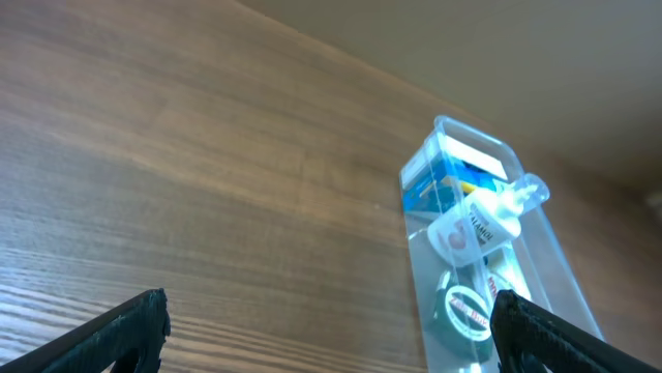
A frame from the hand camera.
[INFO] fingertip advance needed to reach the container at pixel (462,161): 306 mm
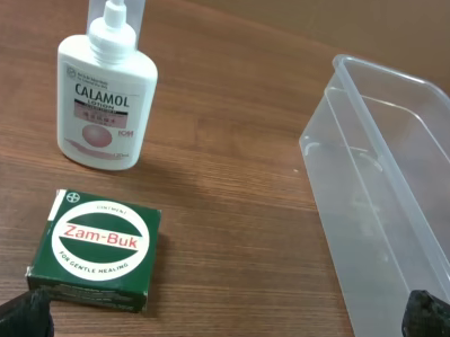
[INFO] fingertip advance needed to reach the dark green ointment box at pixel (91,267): 91 mm
